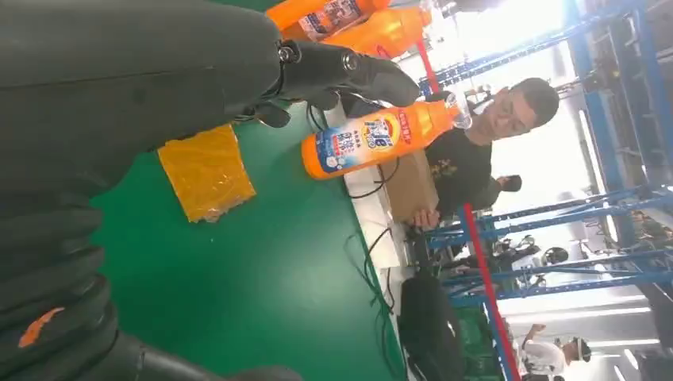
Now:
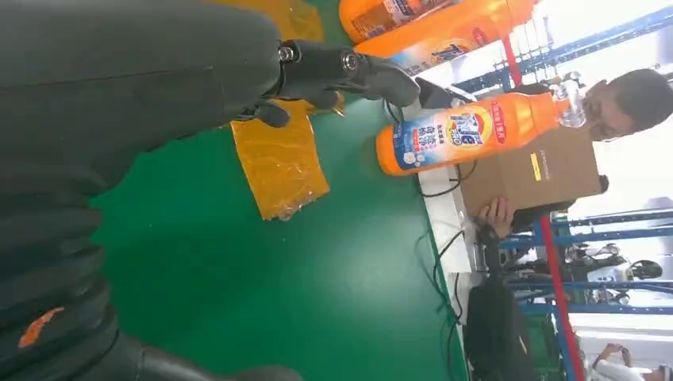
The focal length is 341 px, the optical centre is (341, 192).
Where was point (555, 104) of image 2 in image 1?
[448, 109]
